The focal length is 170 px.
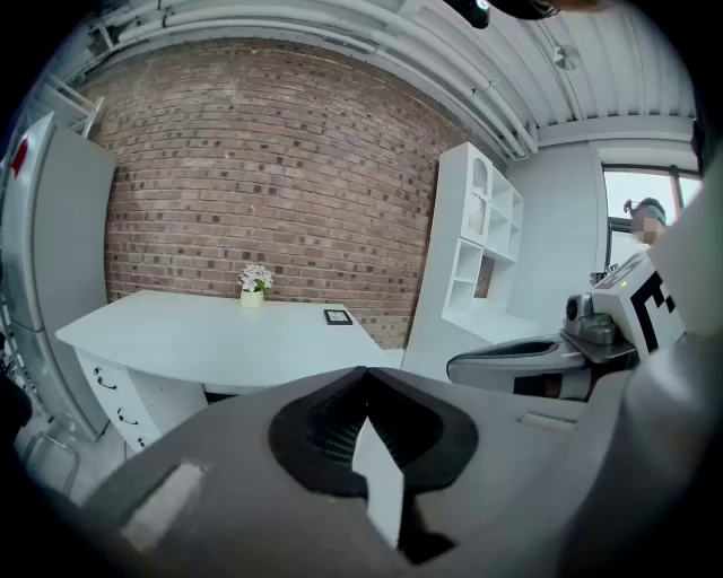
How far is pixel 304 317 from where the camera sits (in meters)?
0.721

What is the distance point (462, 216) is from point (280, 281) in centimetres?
110.3

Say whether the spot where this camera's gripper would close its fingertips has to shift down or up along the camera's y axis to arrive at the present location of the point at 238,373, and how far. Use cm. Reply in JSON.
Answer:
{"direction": "down", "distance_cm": 15.8}

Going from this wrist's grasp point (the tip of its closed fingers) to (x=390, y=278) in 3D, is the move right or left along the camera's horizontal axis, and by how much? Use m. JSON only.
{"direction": "right", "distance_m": 0.169}

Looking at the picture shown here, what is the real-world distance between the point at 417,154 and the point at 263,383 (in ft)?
4.842

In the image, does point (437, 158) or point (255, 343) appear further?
point (437, 158)

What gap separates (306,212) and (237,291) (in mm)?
560

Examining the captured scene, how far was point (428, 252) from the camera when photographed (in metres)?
1.129

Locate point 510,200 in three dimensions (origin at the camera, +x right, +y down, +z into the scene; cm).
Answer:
(125.5, -73.9, 110.5)

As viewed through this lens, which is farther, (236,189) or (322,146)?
(322,146)

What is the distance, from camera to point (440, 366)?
97.5 centimetres

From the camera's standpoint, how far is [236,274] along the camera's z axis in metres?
0.765

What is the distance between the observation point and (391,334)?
125.0cm

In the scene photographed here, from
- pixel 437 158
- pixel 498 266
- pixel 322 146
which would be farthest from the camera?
pixel 498 266

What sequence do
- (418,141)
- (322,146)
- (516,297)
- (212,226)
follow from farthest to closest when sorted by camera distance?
(516,297)
(418,141)
(322,146)
(212,226)

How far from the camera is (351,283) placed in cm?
103.3

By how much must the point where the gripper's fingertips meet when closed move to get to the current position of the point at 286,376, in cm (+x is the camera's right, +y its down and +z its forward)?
(-19.8, 16.9, 25.8)

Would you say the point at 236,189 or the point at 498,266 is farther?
the point at 498,266

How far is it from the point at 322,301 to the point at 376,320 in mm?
404

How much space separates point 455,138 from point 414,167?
2.199 ft

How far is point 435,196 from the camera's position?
1.137 m

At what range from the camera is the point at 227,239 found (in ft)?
2.333

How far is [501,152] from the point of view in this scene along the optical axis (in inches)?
54.33

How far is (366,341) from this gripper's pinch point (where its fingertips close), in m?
0.524

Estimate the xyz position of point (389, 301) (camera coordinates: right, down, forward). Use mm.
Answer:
(176, 111, 1173)

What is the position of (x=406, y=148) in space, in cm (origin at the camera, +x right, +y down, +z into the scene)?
(28.8, -94.5, 96.2)

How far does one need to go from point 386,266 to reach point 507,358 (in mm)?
1027
